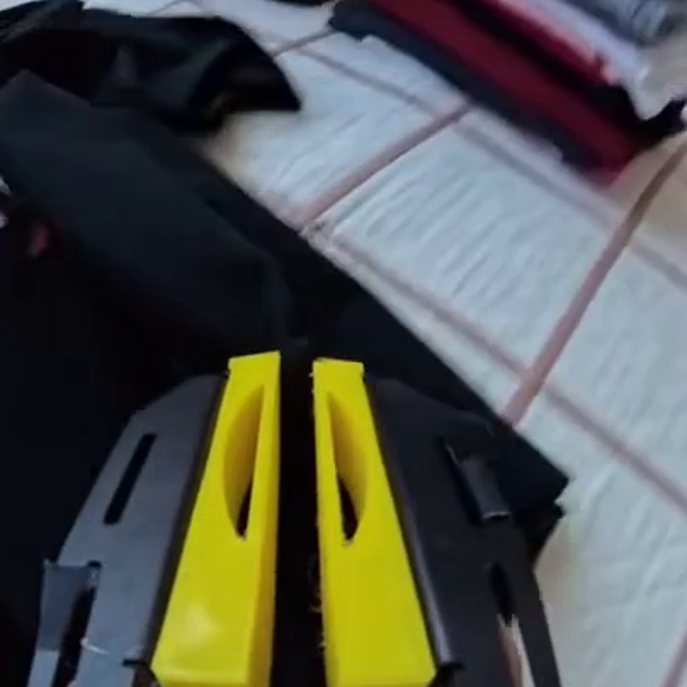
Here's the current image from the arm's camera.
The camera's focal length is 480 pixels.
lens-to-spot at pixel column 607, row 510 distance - 8 in
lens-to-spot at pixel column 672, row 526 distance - 8 in
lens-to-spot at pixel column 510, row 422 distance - 9 in
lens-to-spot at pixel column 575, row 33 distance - 10 in
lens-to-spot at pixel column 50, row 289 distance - 9 in
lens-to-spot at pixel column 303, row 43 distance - 15 in
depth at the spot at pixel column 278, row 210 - 10 in
